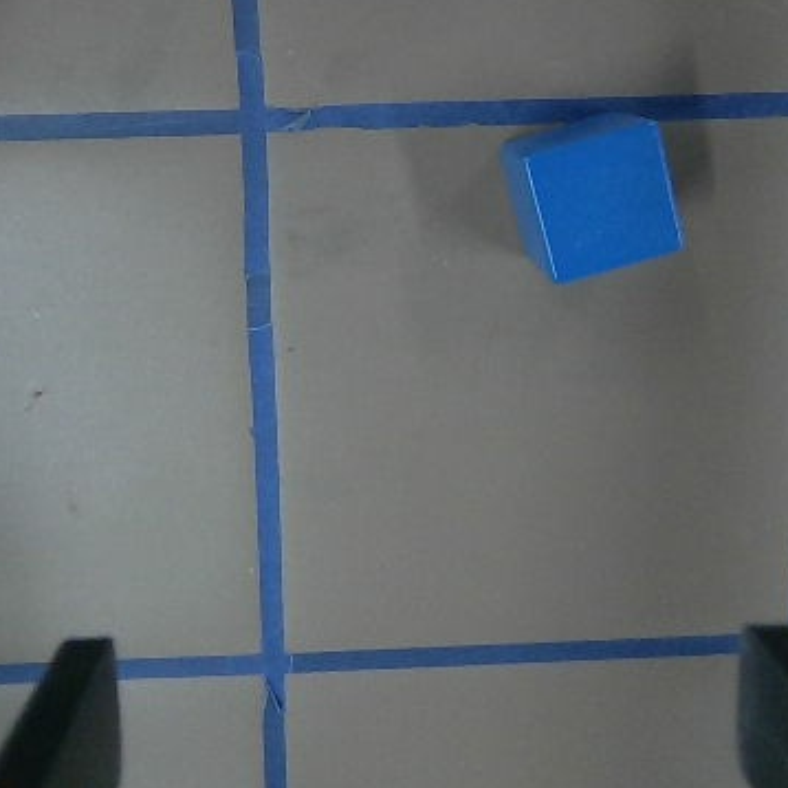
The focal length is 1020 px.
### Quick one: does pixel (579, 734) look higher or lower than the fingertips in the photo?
lower

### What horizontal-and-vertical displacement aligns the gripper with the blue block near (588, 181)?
7.4 centimetres to the right; 7.2 centimetres up

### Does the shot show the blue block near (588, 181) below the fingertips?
no

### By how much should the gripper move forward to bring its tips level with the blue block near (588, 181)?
21.4 centimetres

